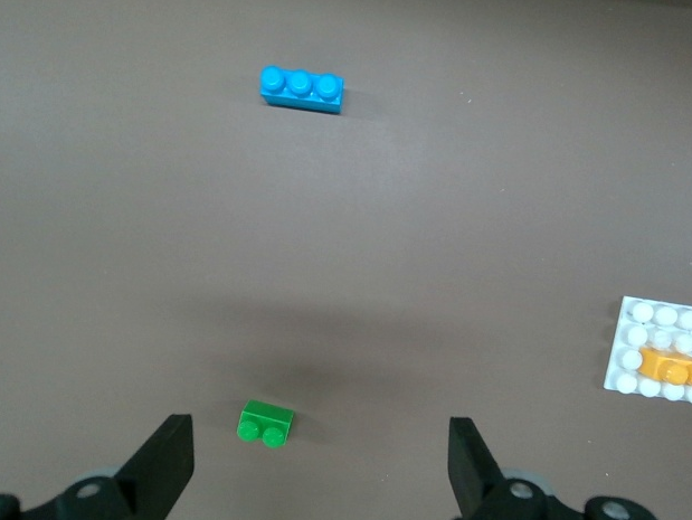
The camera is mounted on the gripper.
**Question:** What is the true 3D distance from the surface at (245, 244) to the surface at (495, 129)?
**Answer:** Around 34.9 cm, point to point.

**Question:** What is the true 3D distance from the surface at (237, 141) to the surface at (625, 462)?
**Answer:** Around 67.3 cm, point to point.

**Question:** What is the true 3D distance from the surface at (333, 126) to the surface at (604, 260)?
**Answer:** Around 38.9 cm, point to point.

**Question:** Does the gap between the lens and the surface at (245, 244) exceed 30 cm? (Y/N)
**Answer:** Y.

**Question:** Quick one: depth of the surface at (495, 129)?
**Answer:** About 54.1 cm.

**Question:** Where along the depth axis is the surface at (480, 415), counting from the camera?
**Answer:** The depth is 57.8 cm.

